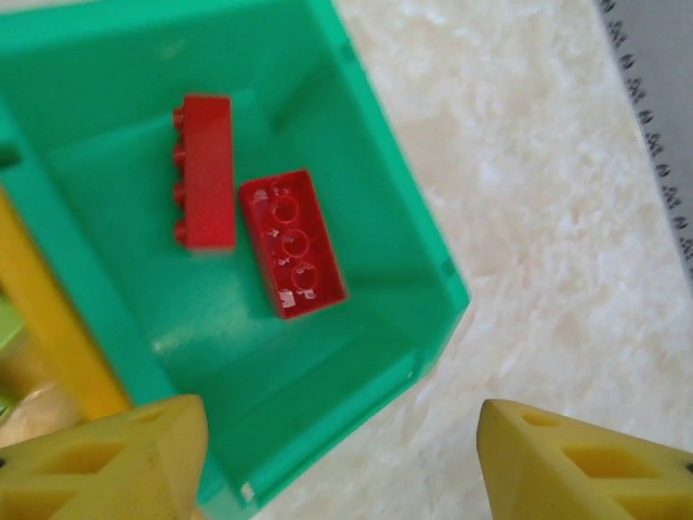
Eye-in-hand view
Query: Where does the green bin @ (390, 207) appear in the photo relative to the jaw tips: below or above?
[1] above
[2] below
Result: 1
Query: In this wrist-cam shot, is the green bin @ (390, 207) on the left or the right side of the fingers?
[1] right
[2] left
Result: 1
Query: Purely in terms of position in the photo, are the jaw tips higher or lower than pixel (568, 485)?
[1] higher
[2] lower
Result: 1
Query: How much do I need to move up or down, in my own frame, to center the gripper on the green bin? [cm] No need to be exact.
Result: up by 2 centimeters
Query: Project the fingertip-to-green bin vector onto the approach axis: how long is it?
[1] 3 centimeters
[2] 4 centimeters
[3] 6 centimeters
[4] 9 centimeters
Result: 4
